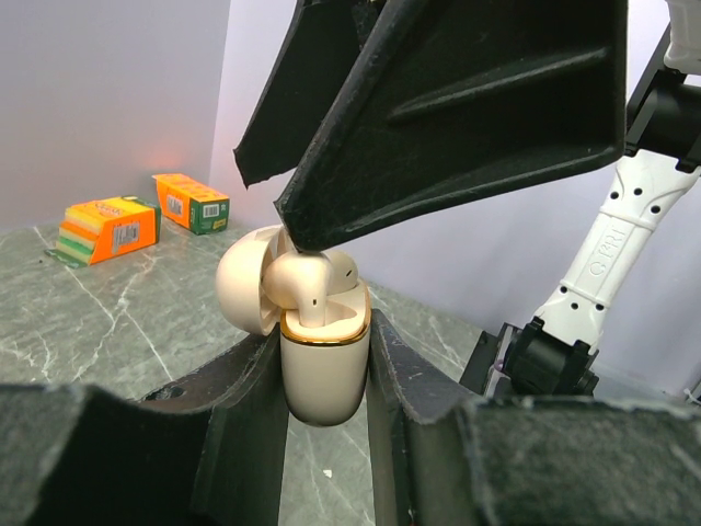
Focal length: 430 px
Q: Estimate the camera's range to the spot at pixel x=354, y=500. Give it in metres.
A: Approximately 0.385 metres.
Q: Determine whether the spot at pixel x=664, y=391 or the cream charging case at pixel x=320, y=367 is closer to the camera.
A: Closer: the cream charging case at pixel x=320, y=367
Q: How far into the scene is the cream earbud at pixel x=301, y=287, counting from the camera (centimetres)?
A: The cream earbud at pixel x=301, y=287 sits about 10.2 centimetres away.
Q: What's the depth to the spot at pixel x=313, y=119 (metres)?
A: Roughly 0.177 metres from the viewpoint.
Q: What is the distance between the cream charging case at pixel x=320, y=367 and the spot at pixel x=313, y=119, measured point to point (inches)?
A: Approximately 4.5 inches.
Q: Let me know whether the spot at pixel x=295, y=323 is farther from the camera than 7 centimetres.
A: yes
